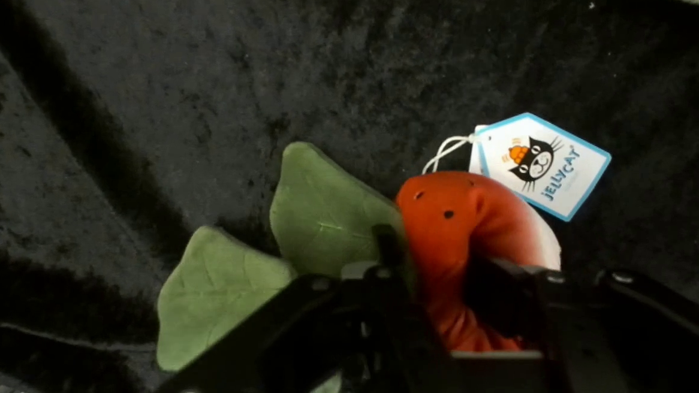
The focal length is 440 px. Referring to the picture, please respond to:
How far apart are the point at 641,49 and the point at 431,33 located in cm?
8.0

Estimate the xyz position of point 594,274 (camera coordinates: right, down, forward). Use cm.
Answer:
(10.7, 3.4, 19.4)

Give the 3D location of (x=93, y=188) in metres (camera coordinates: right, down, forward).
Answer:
(-0.137, -0.004, 0.234)

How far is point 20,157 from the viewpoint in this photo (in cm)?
24.2

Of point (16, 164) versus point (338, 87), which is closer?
point (338, 87)

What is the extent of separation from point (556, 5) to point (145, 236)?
22.0cm

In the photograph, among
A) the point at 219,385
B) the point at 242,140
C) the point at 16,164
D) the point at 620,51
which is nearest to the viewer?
the point at 219,385

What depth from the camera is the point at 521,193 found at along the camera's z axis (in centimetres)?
19.3

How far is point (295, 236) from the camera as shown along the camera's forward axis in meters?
0.19

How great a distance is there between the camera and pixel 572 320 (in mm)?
98

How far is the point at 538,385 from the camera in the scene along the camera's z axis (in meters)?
0.09

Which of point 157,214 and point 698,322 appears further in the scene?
point 157,214

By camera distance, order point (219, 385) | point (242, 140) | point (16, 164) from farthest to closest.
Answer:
point (16, 164), point (242, 140), point (219, 385)

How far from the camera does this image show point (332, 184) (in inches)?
7.55

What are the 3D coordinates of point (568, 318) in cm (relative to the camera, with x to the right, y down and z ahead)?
(4.9, 2.7, 9.9)

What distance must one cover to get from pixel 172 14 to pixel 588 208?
20.7 cm

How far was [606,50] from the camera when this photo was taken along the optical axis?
0.17m

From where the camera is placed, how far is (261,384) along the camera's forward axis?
8.6 cm

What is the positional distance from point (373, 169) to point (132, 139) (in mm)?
126

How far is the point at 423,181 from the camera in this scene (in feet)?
0.53

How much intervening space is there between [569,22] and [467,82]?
4.4 centimetres

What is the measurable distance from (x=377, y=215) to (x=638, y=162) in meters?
0.11

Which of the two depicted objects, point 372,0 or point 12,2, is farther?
point 12,2
